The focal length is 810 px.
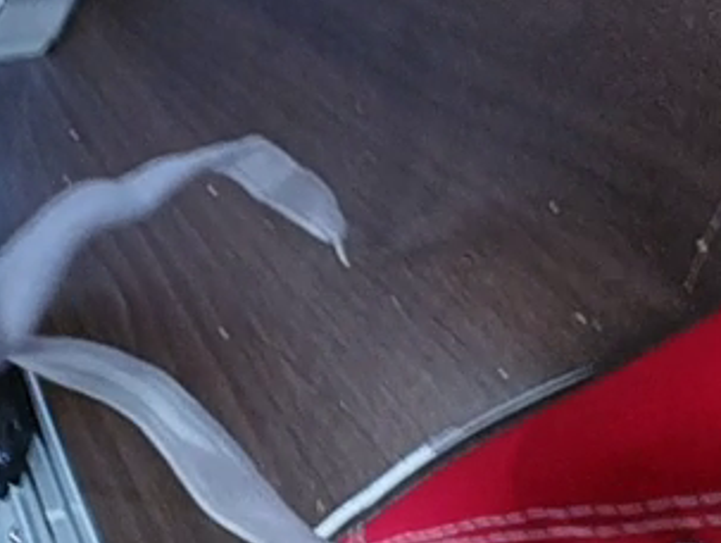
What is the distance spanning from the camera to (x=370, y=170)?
8.12 inches

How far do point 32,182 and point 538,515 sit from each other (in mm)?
380

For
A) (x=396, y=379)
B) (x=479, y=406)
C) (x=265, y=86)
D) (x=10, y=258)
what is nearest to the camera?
(x=10, y=258)

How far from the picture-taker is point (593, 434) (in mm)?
105

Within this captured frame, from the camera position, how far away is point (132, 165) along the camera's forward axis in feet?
1.04

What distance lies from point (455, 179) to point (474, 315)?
0.03 metres

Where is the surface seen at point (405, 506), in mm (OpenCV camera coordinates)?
(9, 41, 140)

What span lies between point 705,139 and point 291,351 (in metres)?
0.13

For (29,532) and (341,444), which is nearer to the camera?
(341,444)

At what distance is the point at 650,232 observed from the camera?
0.479 ft

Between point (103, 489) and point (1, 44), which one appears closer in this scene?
point (103, 489)

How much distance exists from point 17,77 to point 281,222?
0.31 m

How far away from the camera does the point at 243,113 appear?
25.5 cm

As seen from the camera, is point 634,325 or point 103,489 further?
point 103,489

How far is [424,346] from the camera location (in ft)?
0.62

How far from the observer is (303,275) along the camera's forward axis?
226 millimetres

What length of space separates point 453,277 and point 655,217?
0.174 ft

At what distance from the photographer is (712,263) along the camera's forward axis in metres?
0.14

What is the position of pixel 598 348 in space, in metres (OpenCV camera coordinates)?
(0.047, 0.015, 0.153)

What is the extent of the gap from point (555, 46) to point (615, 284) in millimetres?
51

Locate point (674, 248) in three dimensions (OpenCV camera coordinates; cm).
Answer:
(5.8, -0.3, 14.2)

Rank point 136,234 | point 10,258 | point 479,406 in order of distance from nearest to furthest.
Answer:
point 10,258
point 479,406
point 136,234

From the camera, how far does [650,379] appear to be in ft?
0.33
